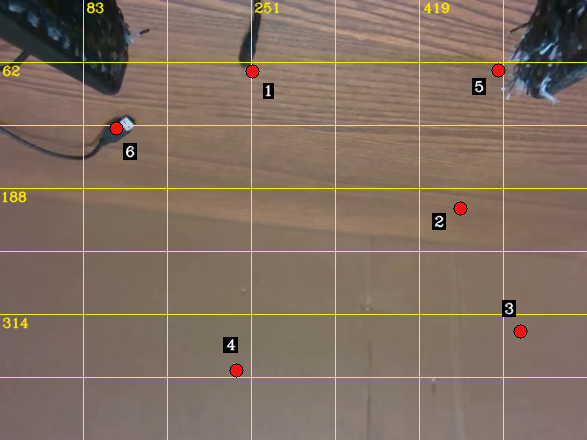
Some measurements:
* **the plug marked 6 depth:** 42 centimeters
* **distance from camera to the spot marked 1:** 35 centimeters
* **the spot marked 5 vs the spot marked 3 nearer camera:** the spot marked 5
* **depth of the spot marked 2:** 54 centimeters
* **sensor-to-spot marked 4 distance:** 56 centimeters
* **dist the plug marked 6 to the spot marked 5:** 37 centimeters
